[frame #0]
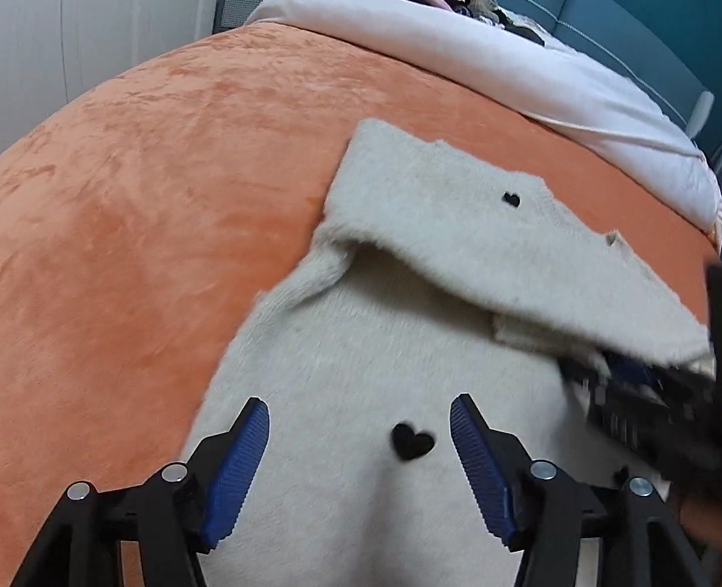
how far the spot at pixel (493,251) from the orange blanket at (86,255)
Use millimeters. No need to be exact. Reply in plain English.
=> Roughly 259 mm in a straight line.
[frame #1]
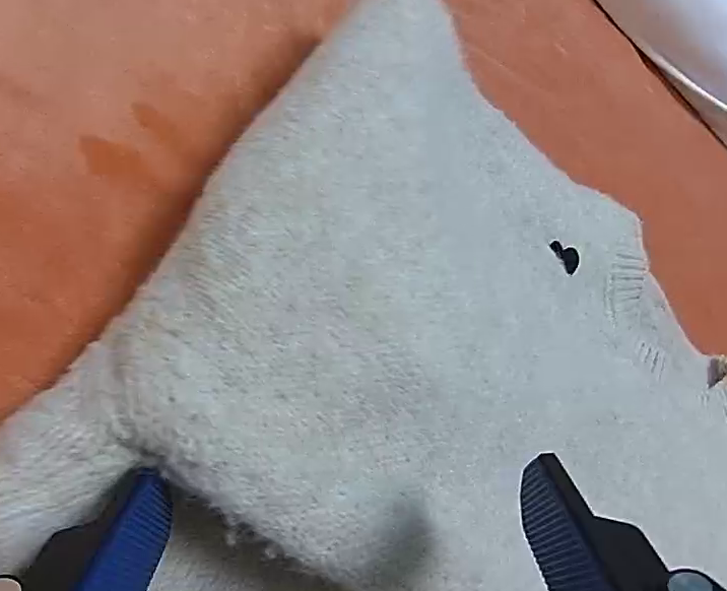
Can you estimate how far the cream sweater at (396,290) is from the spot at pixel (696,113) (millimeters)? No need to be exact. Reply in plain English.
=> About 692 mm, straight-line.
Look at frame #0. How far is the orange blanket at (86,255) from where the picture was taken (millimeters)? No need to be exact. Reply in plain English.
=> It's roughly 157 mm from the lens.
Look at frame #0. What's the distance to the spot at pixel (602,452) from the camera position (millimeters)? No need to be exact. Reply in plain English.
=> That's 172 mm.
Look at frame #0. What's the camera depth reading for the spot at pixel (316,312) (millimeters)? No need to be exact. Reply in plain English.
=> I'd estimate 170 mm.
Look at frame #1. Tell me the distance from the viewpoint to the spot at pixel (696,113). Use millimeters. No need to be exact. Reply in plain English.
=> Estimated at 682 mm.
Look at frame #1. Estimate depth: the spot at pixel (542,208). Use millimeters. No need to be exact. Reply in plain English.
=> Estimated at 257 mm.
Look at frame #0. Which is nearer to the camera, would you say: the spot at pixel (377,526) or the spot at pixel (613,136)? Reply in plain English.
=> The spot at pixel (377,526), it seems.
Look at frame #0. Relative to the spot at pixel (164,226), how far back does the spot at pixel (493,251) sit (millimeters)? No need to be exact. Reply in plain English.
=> Something like 47 mm.
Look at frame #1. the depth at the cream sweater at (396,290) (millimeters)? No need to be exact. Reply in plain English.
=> Roughly 174 mm.
